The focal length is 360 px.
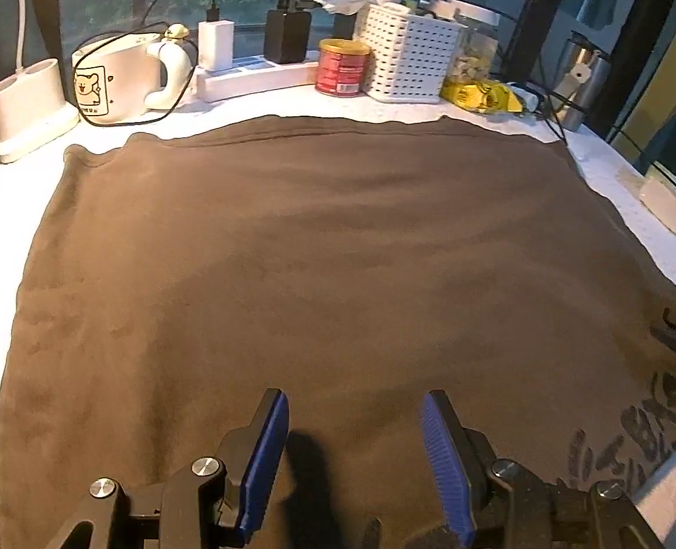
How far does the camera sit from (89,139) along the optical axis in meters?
0.262

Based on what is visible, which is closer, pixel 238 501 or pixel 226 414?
pixel 238 501

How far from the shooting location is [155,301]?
15.8 cm

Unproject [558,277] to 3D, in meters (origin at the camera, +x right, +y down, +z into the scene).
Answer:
(0.153, -0.001, 0.218)

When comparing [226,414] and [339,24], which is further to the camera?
[339,24]

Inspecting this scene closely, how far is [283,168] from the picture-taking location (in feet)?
0.817

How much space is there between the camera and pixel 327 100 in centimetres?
36.7

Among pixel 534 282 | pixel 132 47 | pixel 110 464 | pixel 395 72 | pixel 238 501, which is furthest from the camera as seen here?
pixel 395 72

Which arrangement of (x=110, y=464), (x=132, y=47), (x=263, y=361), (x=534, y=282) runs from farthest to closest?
(x=132, y=47) → (x=534, y=282) → (x=263, y=361) → (x=110, y=464)

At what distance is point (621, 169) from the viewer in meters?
0.437

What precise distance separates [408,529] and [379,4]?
0.467 meters

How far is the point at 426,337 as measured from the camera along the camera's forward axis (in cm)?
17.4

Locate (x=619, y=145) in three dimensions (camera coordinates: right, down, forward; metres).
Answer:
(0.773, -0.388, 0.731)

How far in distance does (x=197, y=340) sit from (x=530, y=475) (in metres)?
0.137

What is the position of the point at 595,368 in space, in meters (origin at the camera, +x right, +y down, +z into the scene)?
(0.157, 0.054, 0.173)

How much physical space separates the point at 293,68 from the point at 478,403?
38.5 cm

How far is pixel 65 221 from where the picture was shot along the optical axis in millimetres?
183

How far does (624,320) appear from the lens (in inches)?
7.89

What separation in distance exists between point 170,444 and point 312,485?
0.057 m

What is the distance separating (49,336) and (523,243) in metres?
0.299

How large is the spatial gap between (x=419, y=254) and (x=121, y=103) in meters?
0.311

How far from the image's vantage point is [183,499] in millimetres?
61
